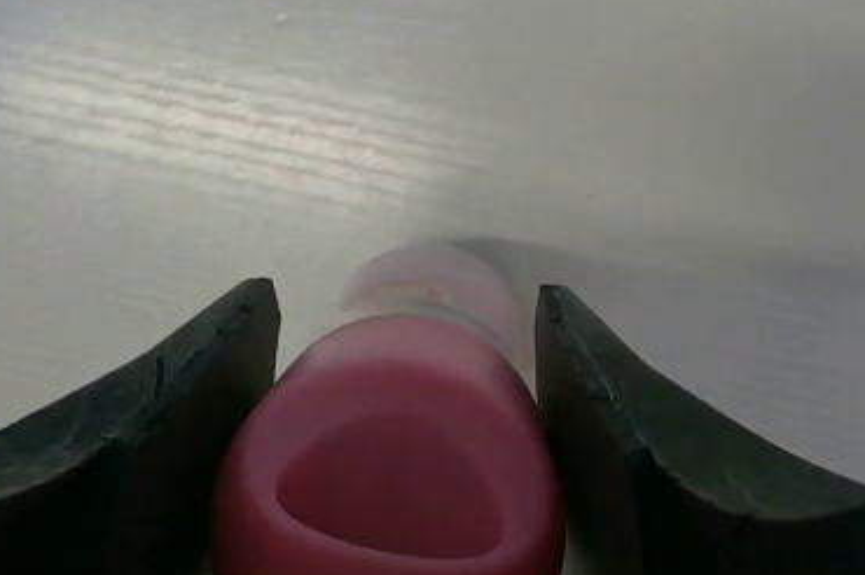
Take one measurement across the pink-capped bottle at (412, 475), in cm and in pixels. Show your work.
Physical size ≈ 3.6 cm
Opposite edges: (216, 513), (544, 451)
Apparent size = √((544 − 216)² + (513 − 451)²) = 334 px
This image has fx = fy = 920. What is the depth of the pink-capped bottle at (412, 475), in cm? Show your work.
Distance from the camera = focal length × physical size ÷ apparent size = 920 × 3.6 ÷ 334 = 9.9 cm
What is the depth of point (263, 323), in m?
0.135
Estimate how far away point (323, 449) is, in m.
0.099
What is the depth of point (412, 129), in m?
0.231
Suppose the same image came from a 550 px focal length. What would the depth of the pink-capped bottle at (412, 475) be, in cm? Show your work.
Distance from the camera = focal length × physical size ÷ apparent size = 550 × 3.6 ÷ 334 = 5.9 cm
